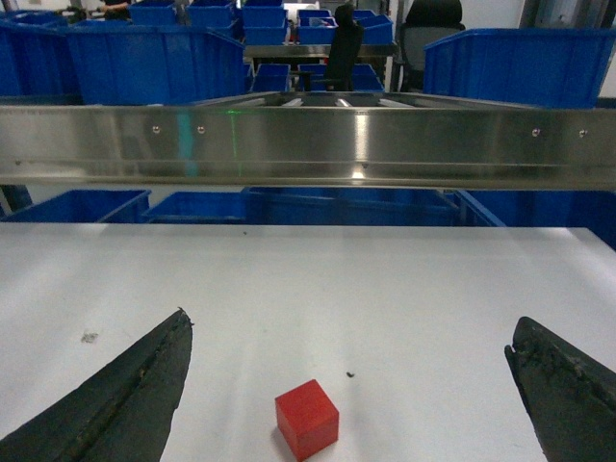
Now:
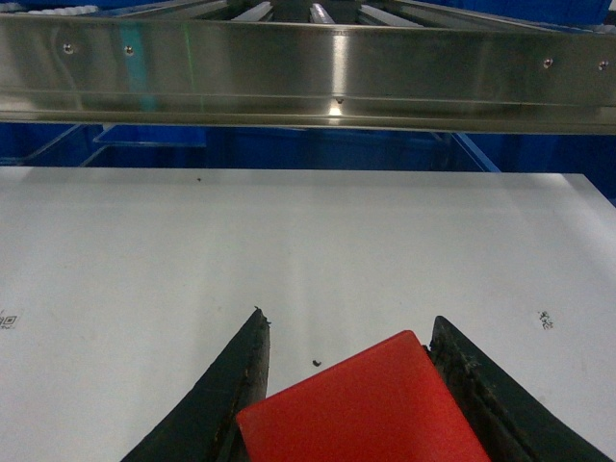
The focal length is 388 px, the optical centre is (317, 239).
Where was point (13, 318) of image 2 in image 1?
[95, 335]
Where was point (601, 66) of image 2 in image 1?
[581, 134]
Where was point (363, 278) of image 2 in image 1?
[389, 309]
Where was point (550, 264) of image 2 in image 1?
[559, 300]
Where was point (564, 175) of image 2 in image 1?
[569, 229]
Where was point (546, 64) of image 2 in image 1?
[534, 133]
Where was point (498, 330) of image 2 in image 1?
hidden
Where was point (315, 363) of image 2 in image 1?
[348, 374]
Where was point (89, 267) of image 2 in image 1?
[156, 298]
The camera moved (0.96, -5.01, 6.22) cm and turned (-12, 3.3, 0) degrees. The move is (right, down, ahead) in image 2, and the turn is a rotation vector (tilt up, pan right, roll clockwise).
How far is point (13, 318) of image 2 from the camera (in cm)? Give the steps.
In image 1: (95, 335)
Lens distortion: small
Without the rotation = (95, 335) rotated by (12, -3.3, 0) degrees = (71, 254)
Parallax in y = 254 - 318 = -64 px
Pixels from centre = 254 - 239 = 15 px
Depth = (focal length * move down - pixels from centre * move ahead) / parallax = (388 * (-5.01) - 15 * 6.22) / (-64) = (-1943.88 - 93.3) / (-64) = -2037.18 / (-64) = 31.8 cm
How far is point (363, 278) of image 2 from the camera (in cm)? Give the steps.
In image 1: (389, 309)
Lens distortion: small
Without the rotation = (389, 309) rotated by (12, -3.3, 0) degrees = (365, 227)
Parallax in y = 227 - 278 = -51 px
Pixels from centre = 227 - 239 = -12 px
Depth = (focal length * move down - pixels from centre * move ahead) / parallax = (388 * (-5.01) - (-12) * 6.22) / (-51) = (-1943.88 - (-74.64)) / (-51) = -1869.24 / (-51) = 36.7 cm
